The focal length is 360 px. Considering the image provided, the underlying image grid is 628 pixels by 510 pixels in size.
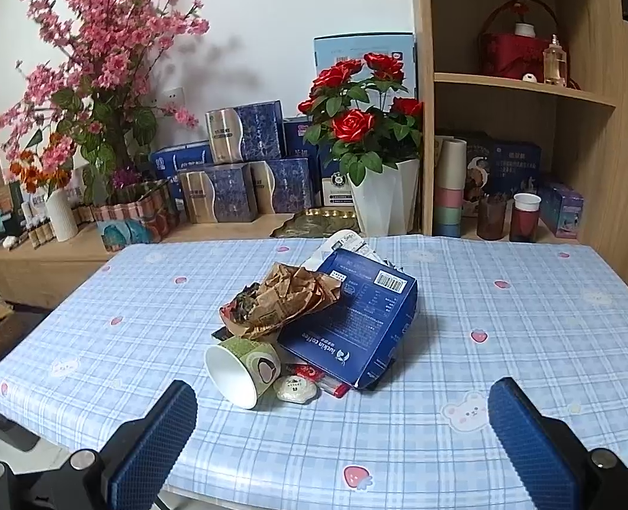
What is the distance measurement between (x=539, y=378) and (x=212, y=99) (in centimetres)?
116.8

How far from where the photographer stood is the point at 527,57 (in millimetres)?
669

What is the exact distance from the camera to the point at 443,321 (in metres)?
0.503

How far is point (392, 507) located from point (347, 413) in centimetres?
12.4

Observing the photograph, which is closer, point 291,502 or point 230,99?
point 291,502

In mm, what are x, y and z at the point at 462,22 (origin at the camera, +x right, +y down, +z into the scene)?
(385, -648, 785)

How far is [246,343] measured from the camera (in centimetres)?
39.3

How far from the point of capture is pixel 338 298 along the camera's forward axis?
16.37 inches

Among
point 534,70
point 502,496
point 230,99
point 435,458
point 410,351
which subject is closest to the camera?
point 502,496

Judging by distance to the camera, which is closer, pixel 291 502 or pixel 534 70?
pixel 291 502

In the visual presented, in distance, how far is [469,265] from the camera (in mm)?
642

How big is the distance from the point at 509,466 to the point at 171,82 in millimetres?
1348

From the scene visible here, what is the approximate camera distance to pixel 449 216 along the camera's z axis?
76.6cm

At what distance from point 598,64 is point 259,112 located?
85.3 cm

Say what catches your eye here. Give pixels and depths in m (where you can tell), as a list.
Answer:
- deep blue cardboard box (361, 324): 0.418 m
- tipped paper cup (240, 370)

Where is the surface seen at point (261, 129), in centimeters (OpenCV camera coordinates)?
(-14.5, -33.9, 93.6)

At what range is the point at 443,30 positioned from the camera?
813mm

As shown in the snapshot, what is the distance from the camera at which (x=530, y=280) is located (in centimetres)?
57.5
